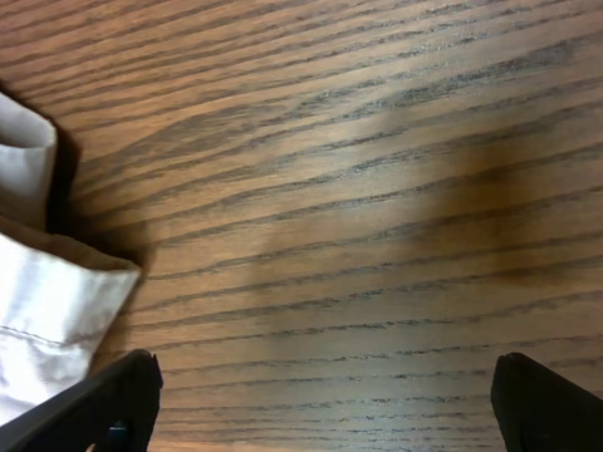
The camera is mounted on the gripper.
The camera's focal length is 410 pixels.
**Question:** Find the distance between the point at (43,315) and the camera. I need it in mm.
**Answer:** 150 mm.

**Question:** How far away from the viewer does the point at (401,79) sit? I need it in mm.
**Answer:** 112 mm.

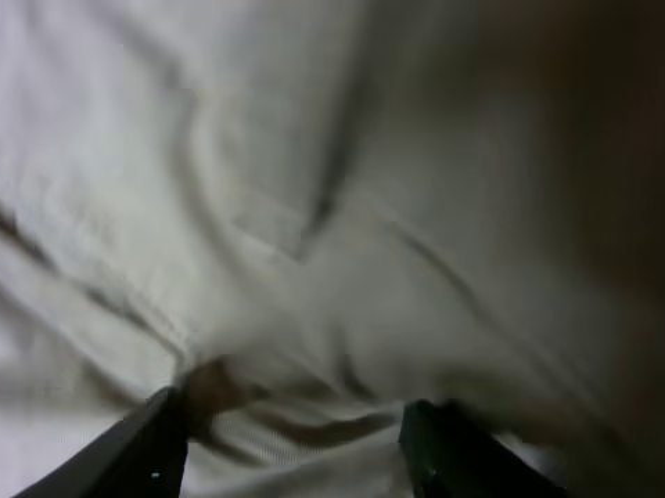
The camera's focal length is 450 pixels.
**Question:** Find the distance between the point at (613,419) and the camera. I need it in mm.
**Answer:** 88 mm.

**Question:** How far away from the viewer does the point at (459,97) sit? I need it in mm.
**Answer:** 84 mm.

